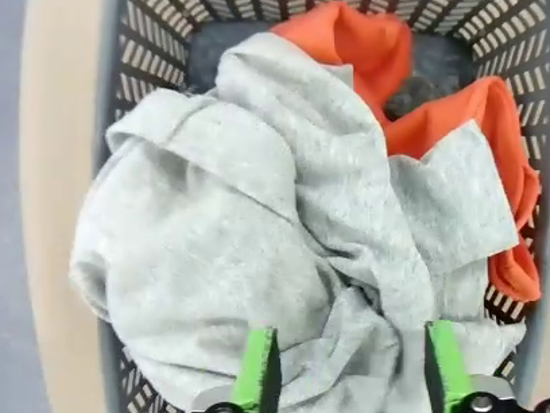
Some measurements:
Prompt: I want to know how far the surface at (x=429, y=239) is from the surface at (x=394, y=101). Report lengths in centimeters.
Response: about 15.2 cm

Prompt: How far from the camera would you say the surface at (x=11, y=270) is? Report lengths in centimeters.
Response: about 130.4 cm

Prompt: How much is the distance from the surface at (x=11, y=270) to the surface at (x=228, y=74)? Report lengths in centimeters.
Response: about 136.7 cm

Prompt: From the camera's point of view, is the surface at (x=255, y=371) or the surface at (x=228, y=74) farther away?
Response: the surface at (x=228, y=74)

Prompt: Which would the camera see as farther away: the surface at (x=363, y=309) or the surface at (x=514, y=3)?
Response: the surface at (x=514, y=3)

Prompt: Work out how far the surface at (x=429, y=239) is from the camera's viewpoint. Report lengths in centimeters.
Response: about 19.7 cm

